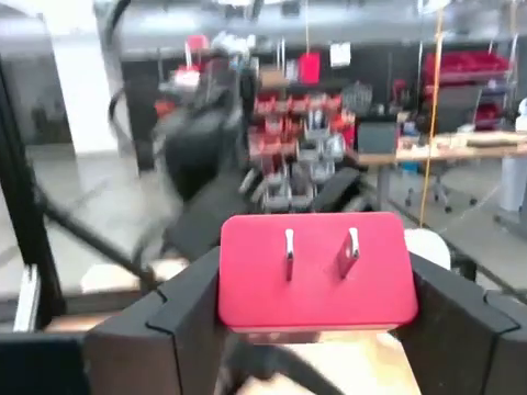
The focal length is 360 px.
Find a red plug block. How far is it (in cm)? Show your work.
Pixel: (316, 272)
Edges: (315, 215), (318, 331)
Apparent size = sqrt((318 - 315)^2 + (331 - 215)^2) = 116 px
True size ≈ 2.6 cm
Distance from the camera = focal length * true size / apparent size = 360 * 2.6 / 116 = 8.1 cm
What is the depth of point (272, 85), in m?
1.91
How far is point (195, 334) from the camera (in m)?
0.07
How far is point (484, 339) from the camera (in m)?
0.06
